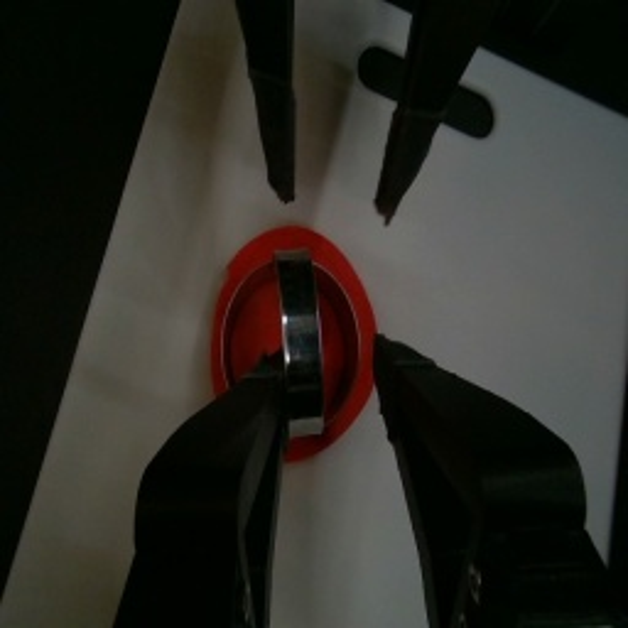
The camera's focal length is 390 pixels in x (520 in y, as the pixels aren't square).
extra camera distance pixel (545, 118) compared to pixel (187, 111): 0.03 m
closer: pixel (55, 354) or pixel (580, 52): pixel (55, 354)
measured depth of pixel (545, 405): 0.21 m
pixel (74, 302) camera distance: 0.18 m
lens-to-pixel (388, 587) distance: 0.19 m
